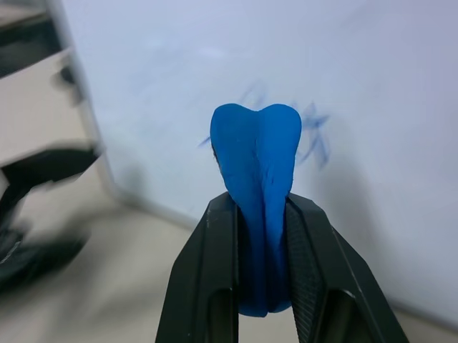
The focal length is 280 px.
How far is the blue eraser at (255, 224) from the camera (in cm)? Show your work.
Actual span ≈ 6.4 cm
Edge pixels: (255, 111), (255, 316)
Span in the image = 316 - 111 = 205 px
Depth = focal length * actual span / span in the image = 280 * 6.4 / 205 = 8.7 cm
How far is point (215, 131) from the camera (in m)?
0.09
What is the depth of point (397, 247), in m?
0.16
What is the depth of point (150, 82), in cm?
17.7
